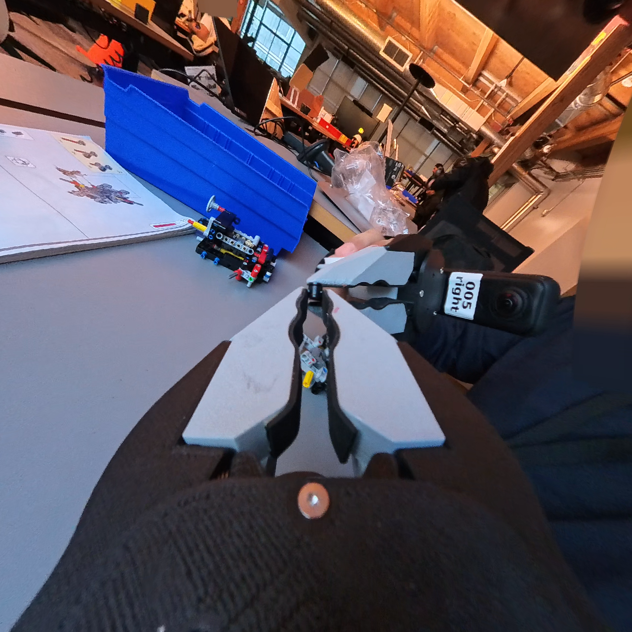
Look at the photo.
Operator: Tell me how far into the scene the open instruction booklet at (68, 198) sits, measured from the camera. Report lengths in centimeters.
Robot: 26.3 centimeters
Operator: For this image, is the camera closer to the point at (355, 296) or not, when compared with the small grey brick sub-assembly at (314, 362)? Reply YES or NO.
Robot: YES
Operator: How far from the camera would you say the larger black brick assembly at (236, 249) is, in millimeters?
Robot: 347 millimeters
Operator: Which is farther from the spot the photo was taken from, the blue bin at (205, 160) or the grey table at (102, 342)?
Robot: the blue bin
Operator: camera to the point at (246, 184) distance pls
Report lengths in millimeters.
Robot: 365 millimeters
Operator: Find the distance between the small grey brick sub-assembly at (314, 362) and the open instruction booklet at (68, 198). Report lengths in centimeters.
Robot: 29.4 centimeters
